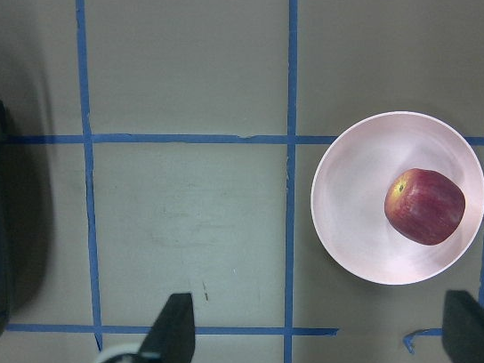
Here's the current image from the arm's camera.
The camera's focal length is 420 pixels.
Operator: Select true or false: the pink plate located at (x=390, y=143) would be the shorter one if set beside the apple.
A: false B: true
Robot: A
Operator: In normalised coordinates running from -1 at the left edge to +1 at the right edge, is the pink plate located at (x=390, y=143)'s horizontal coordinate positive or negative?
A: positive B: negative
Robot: A
